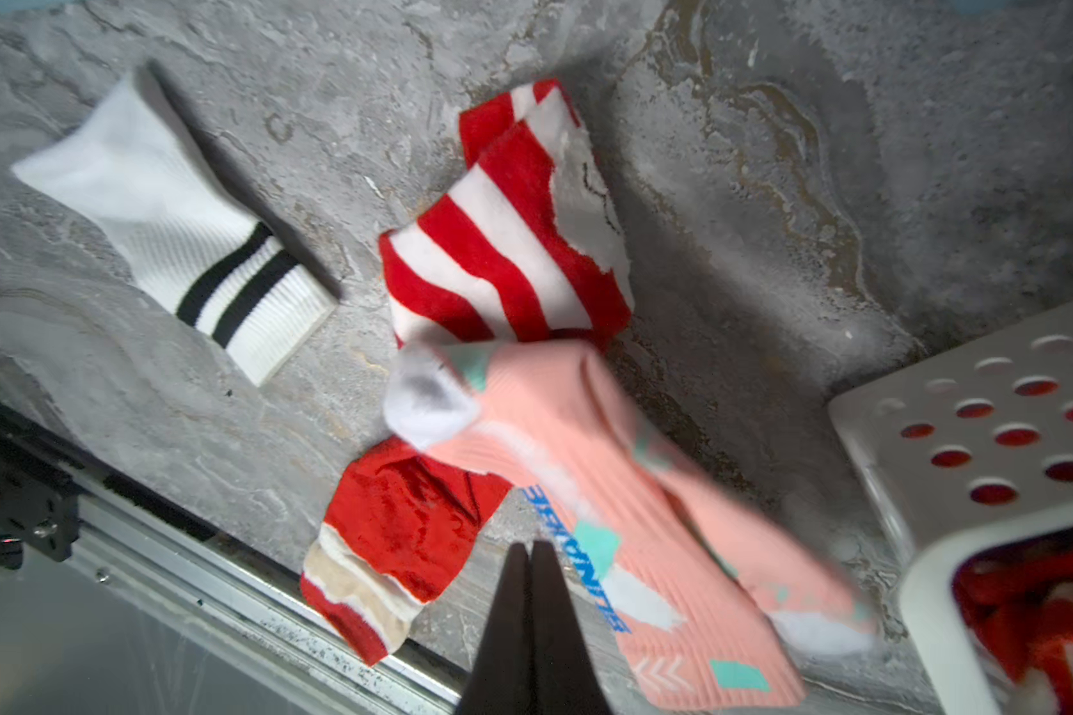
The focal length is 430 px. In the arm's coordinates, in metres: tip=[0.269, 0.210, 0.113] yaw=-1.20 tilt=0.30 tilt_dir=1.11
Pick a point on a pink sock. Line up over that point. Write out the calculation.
Pink sock: at (697, 577)
Where the gripper would land: (557, 496)
Error right in the picture ≈ 0.039 m
Error up in the picture ≈ -0.022 m
Picture right, in the arm's axes = (cos(yaw), sin(yaw)) = (cos(-1.20), sin(-1.20)) = (0.362, -0.932)
Picture up, in the arm's axes = (-sin(yaw), cos(yaw)) = (0.932, 0.362)
Move = error right × picture right + error up × picture up = 0.039 × (0.362, -0.932) + (-0.022) × (0.932, 0.362) = (-0.006, -0.044) m
New position = tip + move = (0.269, 0.210) + (-0.006, -0.044) = (0.263, 0.166) m
Distance to move = √((-0.006)² + (-0.044)²) = 0.044 m
Lined up before moving (within 0.02 m)? 0.044 ≥ 0.02, so no
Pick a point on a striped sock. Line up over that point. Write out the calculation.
Striped sock: at (125, 172)
Where the gripper would land: (557, 496)
Error right in the picture ≈ -0.226 m
Error up in the picture ≈ 0.088 m
Picture right, in the arm's axes = (cos(yaw), sin(yaw)) = (cos(-1.20), sin(-1.20)) = (0.362, -0.932)
Picture up, in the arm's axes = (-sin(yaw), cos(yaw)) = (0.932, 0.362)
Move = error right × picture right + error up × picture up = -0.226 × (0.362, -0.932) + 0.088 × (0.932, 0.362) = (0.000, 0.242) m
New position = tip + move = (0.269, 0.210) + (0.000, 0.242) = (0.269, 0.452) m
Distance to move = √(0.000² + 0.242²) = 0.242 m
Lined up before moving (within 0.02 m)? 0.242 ≥ 0.02, so no
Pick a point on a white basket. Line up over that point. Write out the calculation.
White basket: at (940, 527)
Where the gripper would land: (557, 496)
Error right in the picture ≈ 0.089 m
Error up in the picture ≈ 0.007 m (as if seen from straight overhead; perspective puts the point's pixel below the landing spot)
Picture right, in the arm's axes = (cos(yaw), sin(yaw)) = (cos(-1.20), sin(-1.20)) = (0.362, -0.932)
Picture up, in the arm's axes = (-sin(yaw), cos(yaw)) = (0.932, 0.362)
Move = error right × picture right + error up × picture up = 0.089 × (0.362, -0.932) + 0.007 × (0.932, 0.362) = (0.039, -0.080) m
New position = tip + move = (0.269, 0.210) + (0.039, -0.080) = (0.308, 0.130) m
Distance to move = √(0.039² + (-0.080)²) = 0.089 m
Lined up before moving (within 0.02 m)? 0.089 ≥ 0.02, so no
